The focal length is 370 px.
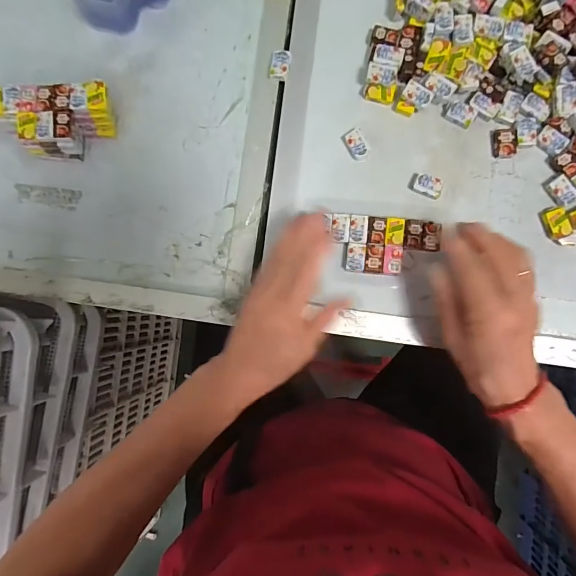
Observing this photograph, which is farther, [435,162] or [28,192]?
[28,192]

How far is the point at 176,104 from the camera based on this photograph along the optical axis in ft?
1.23

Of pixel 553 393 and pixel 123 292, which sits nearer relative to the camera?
pixel 553 393

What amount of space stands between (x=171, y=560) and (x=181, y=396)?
15.0cm

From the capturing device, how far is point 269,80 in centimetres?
36.6

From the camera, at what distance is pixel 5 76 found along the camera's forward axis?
0.41 m

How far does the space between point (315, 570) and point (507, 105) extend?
396 mm

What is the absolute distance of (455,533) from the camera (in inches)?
9.33

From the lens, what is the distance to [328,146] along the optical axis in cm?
35.6

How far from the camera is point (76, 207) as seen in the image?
1.267ft

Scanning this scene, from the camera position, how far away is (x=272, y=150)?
0.36 m

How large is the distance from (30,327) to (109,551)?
0.30 meters

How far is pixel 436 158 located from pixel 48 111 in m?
0.36

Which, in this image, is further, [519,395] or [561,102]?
[561,102]

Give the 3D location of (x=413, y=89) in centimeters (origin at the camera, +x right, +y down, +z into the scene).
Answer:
(11.4, -18.0, 33.4)

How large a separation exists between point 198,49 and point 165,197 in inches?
5.99

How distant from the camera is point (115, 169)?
0.38 metres

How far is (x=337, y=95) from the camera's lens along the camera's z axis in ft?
1.18

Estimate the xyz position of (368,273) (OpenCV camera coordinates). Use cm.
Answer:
(7.5, -1.4, 33.9)

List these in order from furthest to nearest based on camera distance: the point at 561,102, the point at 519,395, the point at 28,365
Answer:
the point at 28,365 > the point at 561,102 > the point at 519,395

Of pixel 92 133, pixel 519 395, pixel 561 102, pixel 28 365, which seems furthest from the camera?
pixel 28 365

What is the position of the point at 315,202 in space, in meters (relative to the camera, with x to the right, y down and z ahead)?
(0.026, -0.082, 0.351)

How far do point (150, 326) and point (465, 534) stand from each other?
78.8 cm
